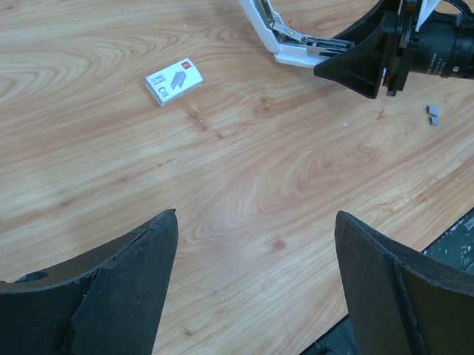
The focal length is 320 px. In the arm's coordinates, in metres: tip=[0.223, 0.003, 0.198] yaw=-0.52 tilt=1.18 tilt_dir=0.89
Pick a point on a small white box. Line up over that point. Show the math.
Small white box: pixel (178, 79)
Spot straight below the gripper: (185, 242)
Error right in the picture ≈ -0.023 m
Error up in the picture ≈ 0.169 m
Picture right, in the arm's axes = (cos(yaw), sin(yaw)) = (cos(-0.52), sin(-0.52)) = (0.868, -0.497)
Picture up, in the arm's axes = (-sin(yaw), cos(yaw)) = (0.497, 0.868)
Move = error right × picture right + error up × picture up = -0.023 × (0.868, -0.497) + 0.169 × (0.497, 0.868) = (0.064, 0.158) m
Goal = tip + move = (0.223, 0.003) + (0.064, 0.158) = (0.287, 0.161) m
Distance to move = √(0.064² + 0.158²) = 0.170 m
Lined up before moving (within 0.02 m)? 0.170 ≥ 0.02, so no
